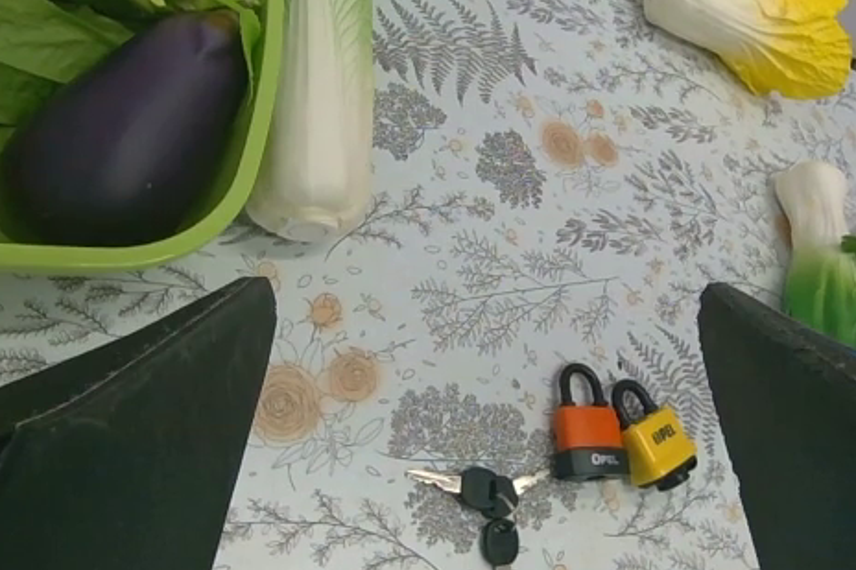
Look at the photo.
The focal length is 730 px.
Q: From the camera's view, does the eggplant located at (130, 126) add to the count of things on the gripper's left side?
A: yes
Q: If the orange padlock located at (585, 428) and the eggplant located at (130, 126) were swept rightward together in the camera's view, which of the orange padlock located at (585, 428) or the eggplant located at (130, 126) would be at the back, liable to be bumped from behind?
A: the eggplant
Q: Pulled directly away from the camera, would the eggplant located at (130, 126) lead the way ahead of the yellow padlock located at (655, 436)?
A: no
